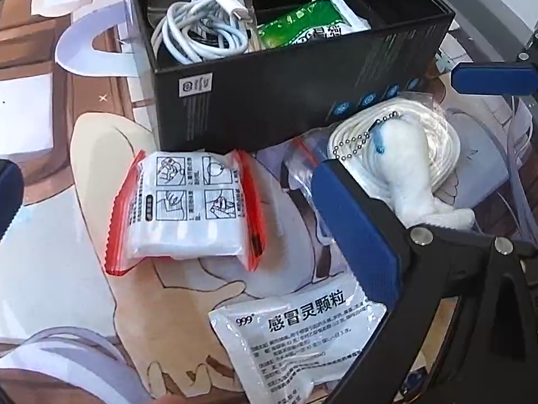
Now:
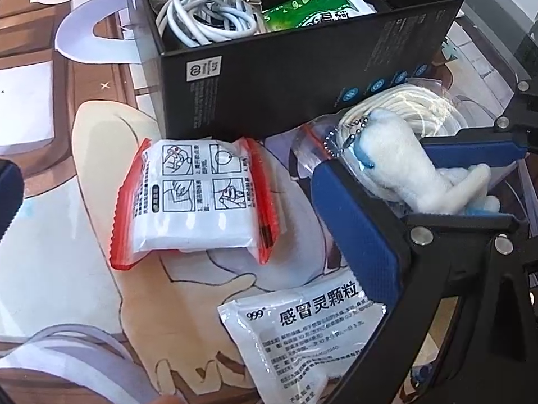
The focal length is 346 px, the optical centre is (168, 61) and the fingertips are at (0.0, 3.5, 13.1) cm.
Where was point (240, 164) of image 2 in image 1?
[231, 176]
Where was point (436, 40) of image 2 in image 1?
[428, 54]
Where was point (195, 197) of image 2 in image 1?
[187, 206]
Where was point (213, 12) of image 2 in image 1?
[208, 28]
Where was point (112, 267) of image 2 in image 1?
[107, 272]
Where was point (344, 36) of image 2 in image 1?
[335, 51]
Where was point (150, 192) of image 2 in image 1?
[144, 201]
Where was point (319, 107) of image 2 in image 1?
[311, 121]
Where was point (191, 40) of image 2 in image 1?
[184, 57]
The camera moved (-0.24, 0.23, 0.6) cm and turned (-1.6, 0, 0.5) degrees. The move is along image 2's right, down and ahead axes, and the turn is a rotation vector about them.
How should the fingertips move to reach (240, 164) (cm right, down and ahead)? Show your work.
In image 1: (231, 176)
Lens distortion: small
Without the rotation = (231, 176) rotated by (1.6, 0, -0.5) degrees = (231, 165)
Shift in x = 231 - 240 = -9 px, too small to triangulate
Estimated depth: about 14.0 cm
Right of the camera: about 3.0 cm
Down from the camera: about 4.4 cm
From the fingertips = (right, down, depth) - fingertips = (3.0, 4.4, 14.0) - (0.0, 3.5, 13.1) = (3.0, 0.9, 0.9) cm
Would closing now pinch that exact spot? maybe
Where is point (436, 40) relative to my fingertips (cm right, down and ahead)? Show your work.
In image 1: (428, 54)
Lens distortion: too large to triangulate
Estimated depth: about 15.9 cm
Right of the camera: about 15.8 cm
Down from the camera: about -1.3 cm
From the fingertips = (right, down, depth) - fingertips = (15.8, -1.3, 15.9) - (0.0, 3.5, 13.1) = (15.8, -4.8, 2.8) cm
Would closing now pinch that exact spot? no
